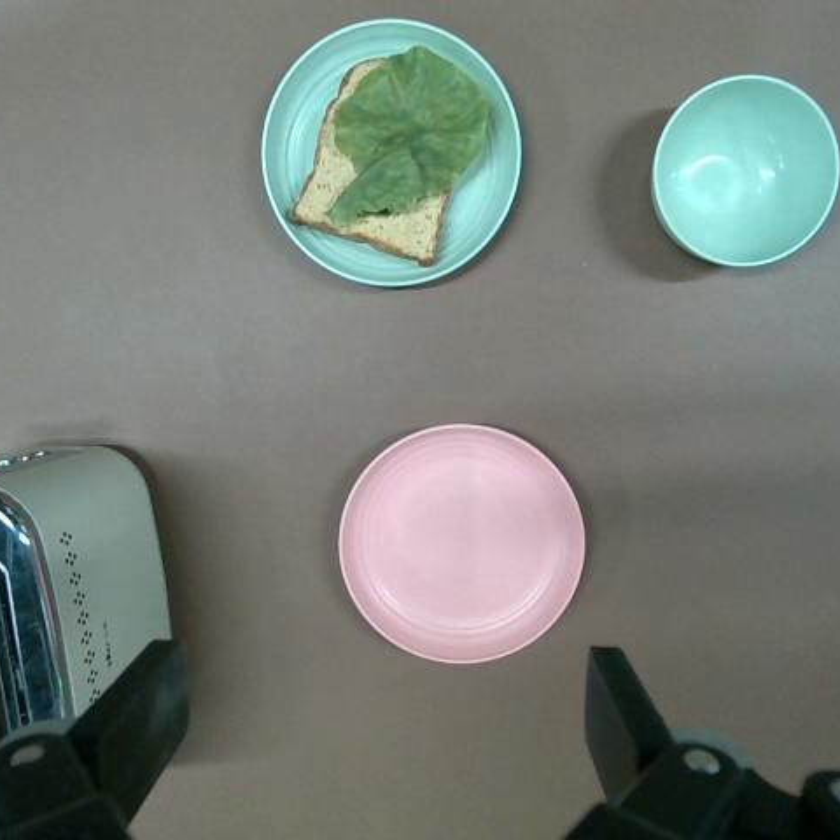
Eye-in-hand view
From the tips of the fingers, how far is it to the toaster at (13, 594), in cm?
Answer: 33.2 centimeters.
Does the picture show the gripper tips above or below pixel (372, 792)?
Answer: Above.
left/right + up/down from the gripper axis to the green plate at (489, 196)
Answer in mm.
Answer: 55 millimeters to the right, 210 millimeters up.
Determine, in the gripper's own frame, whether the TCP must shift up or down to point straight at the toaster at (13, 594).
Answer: Down.
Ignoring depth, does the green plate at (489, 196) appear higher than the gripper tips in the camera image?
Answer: Yes.
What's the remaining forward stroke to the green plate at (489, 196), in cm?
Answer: 38.5 centimeters.
